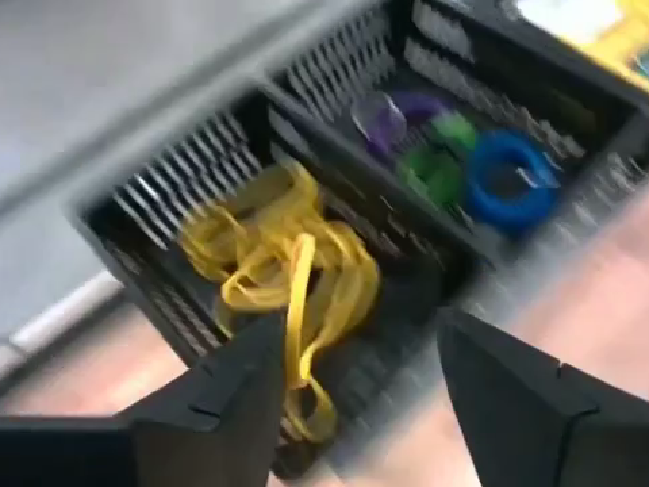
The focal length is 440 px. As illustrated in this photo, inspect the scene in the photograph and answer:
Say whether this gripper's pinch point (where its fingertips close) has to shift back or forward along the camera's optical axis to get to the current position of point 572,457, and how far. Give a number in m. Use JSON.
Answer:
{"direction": "back", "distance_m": 0.051}

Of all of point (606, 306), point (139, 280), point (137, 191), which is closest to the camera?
point (139, 280)

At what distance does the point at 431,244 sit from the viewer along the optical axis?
0.19m

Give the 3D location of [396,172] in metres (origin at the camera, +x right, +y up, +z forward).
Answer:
(0.041, 0.040, 0.249)

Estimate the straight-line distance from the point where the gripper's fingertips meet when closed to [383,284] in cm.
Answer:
10.1

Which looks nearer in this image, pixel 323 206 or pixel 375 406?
pixel 375 406

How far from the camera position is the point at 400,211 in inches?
7.49

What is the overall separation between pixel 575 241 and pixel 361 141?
0.13m

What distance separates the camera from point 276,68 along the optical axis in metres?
0.23

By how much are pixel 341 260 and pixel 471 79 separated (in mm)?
136

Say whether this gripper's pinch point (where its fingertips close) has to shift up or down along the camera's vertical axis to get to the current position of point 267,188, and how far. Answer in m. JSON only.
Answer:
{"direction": "up", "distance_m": 0.051}

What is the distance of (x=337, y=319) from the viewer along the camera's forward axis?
0.631 feet

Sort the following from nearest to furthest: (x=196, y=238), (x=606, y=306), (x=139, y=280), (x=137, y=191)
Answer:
(x=139, y=280) → (x=137, y=191) → (x=196, y=238) → (x=606, y=306)

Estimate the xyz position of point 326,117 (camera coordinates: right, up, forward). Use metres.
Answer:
(0.001, 0.077, 0.267)

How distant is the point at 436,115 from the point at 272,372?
0.21 metres

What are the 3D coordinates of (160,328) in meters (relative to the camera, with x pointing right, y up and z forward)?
(-0.064, -0.033, 0.170)

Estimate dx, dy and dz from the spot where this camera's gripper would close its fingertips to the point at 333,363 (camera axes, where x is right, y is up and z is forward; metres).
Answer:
(-0.007, -0.034, 0.088)

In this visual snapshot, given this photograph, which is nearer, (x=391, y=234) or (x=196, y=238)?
(x=391, y=234)

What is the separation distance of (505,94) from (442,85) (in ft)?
0.14

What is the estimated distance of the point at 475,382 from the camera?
0.09m

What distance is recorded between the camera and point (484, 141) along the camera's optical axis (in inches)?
9.63

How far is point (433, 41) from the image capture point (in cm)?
25.5

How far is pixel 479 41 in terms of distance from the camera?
23.3 cm

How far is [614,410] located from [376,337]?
5.65 inches

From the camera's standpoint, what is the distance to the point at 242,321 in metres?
0.22

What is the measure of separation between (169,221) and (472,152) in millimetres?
171

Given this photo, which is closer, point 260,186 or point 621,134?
point 621,134
